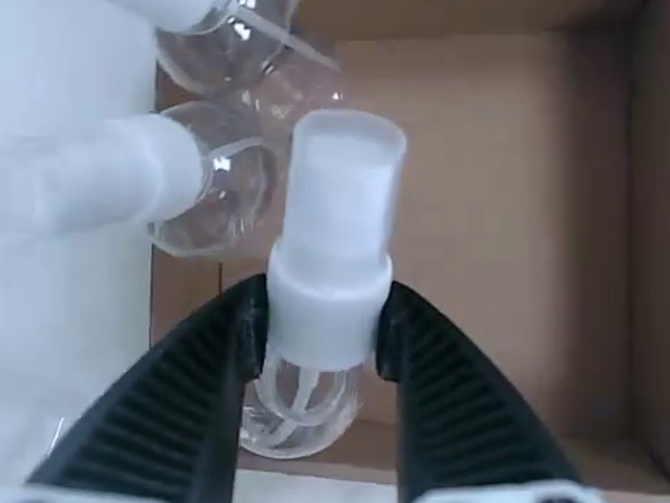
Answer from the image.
measured depth of the brown cardboard box seen at (x=544, y=193): 9.1 inches
camera-to-spot at pixel (x=176, y=7) distance: 5.4 inches
the spot at pixel (x=92, y=7) camera distance: 10.8 inches
estimated 3D distance, the brown cardboard box seen at (x=544, y=193) to the spot at pixel (x=592, y=125): 1.2 inches
camera-to-spot at pixel (x=602, y=174) distance: 8.9 inches
range to the spot at pixel (x=533, y=490): 3.1 inches
